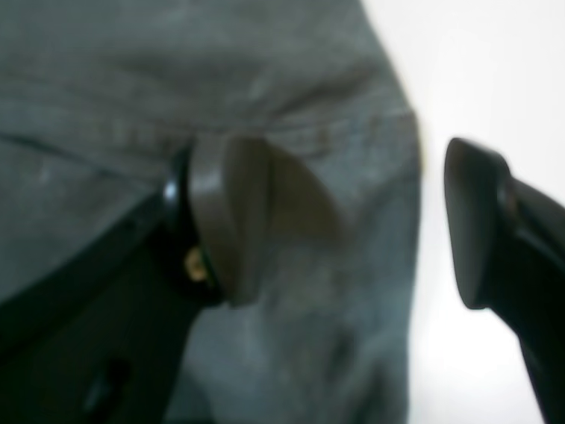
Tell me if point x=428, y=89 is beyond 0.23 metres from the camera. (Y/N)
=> N.
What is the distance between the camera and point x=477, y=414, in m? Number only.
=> 0.144
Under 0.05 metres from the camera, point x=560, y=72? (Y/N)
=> N.
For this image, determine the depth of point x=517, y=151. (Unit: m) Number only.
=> 0.122
